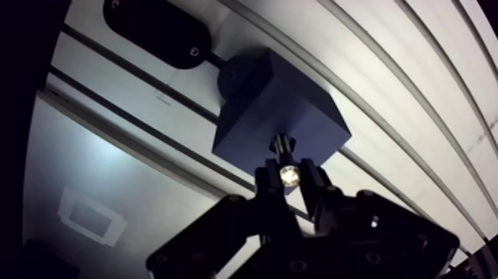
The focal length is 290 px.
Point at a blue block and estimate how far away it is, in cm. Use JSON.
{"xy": [281, 111], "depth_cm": 18.9}
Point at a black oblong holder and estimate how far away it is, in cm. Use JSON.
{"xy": [155, 34], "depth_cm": 21.6}
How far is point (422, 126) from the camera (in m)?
0.268
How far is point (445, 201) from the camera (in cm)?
33.3
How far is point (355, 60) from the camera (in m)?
0.235
